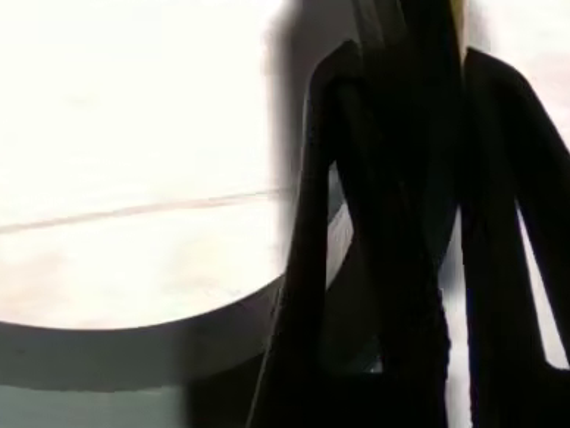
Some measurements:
how far away is pixel 435,199 from pixel 112,256
(Unit: inches) Don't use digits. twenty-three inches
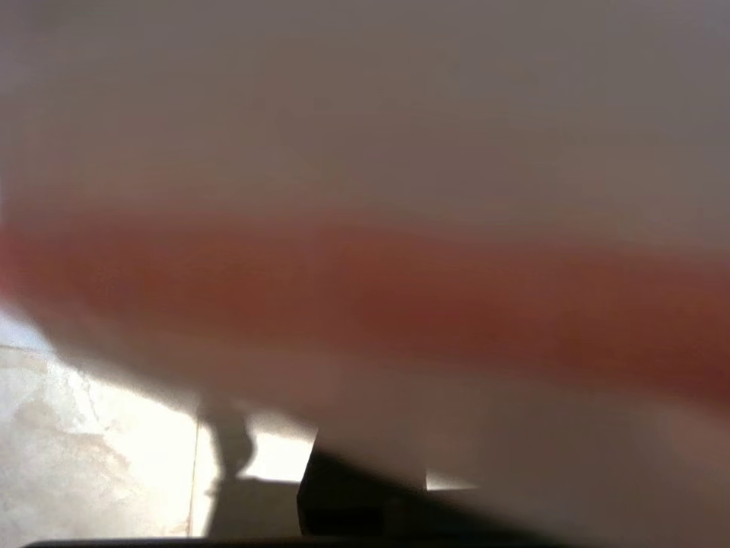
how far away is pixel 168,469 from pixel 45,444
(Unit: inches) Don't use digits. four inches
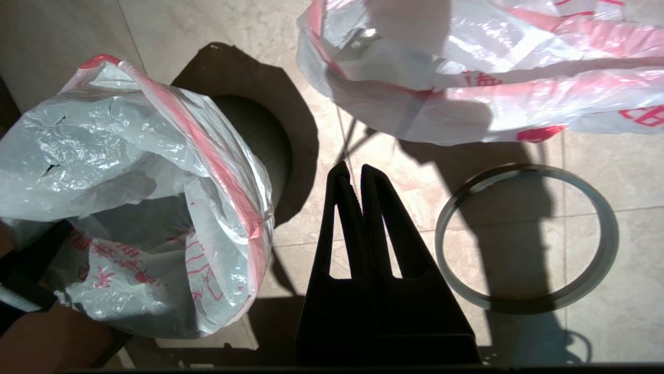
how far away is pixel 27,27 from the full bag at 512,101
(Unit: inches) Don't use digits. twenty-eight inches
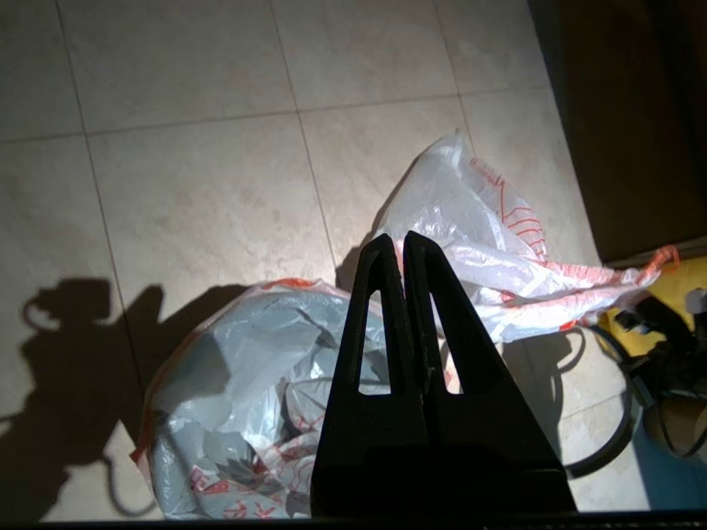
how far away is pixel 675,279 from pixel 705,333
(Unit: inches) Don't use digits. ten inches
